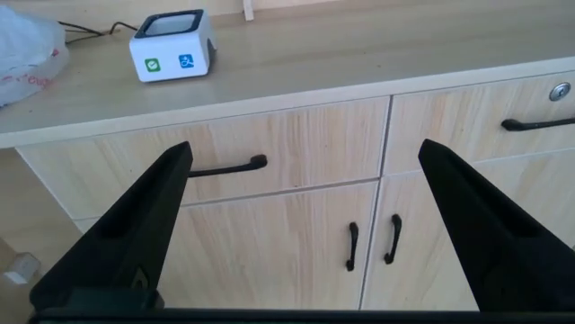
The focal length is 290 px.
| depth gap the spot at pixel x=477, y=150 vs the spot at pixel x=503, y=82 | 79 mm |
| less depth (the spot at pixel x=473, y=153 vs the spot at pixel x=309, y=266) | The spot at pixel x=473, y=153 |
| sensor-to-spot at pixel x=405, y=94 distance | 361 mm |
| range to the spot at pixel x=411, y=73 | 355 mm |
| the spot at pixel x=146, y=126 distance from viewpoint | 333 mm |
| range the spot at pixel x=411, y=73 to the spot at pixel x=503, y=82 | 136 mm |
